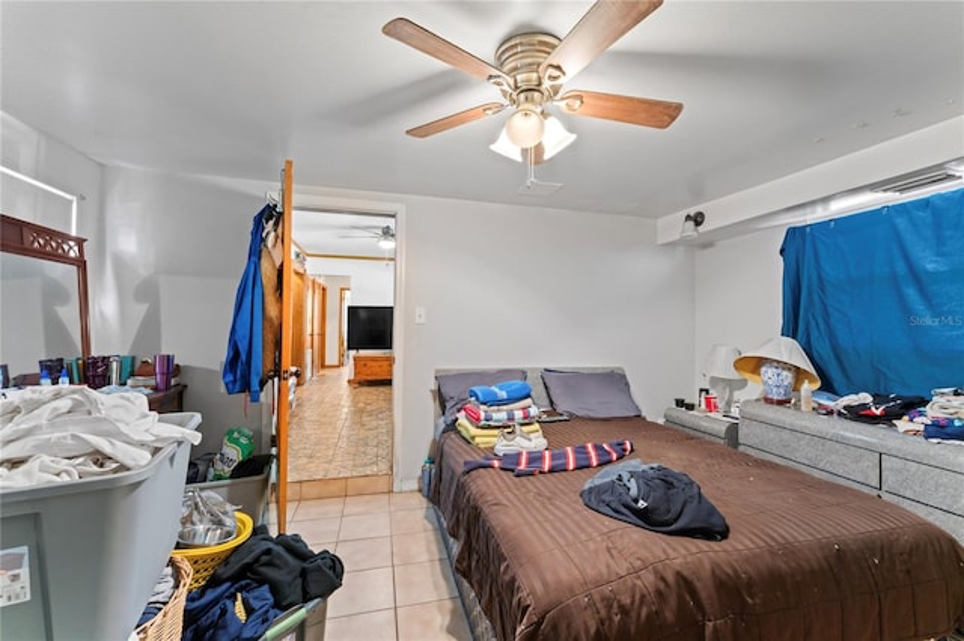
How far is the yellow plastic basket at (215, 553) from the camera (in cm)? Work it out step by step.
Edge pixels: (171, 557), (242, 511)
Physical size ≈ 27.5 cm
Size in pixels = √((242 − 171)² + (557 − 511)²) = 85 px
Focal length ≈ 410 px
Distance from the camera = focal length × physical size / size in pixels = 410 × 27.5 / 85 = 132.6 cm
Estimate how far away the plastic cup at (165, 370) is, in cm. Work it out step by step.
Edge pixels: (163, 353), (163, 391)
Physical size ≈ 23.6 cm
Size in pixels = 391 − 353 = 38 px
Distance from the camera = focal length × physical size / size in pixels = 410 × 23.6 / 38 = 254.6 cm
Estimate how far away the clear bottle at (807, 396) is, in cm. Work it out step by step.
Edge pixels: (807, 381), (807, 411)
Physical size ≈ 17.6 cm
Size in pixels = 411 − 381 = 30 px
Distance from the camera = focal length × physical size / size in pixels = 410 × 17.6 / 30 = 240.5 cm
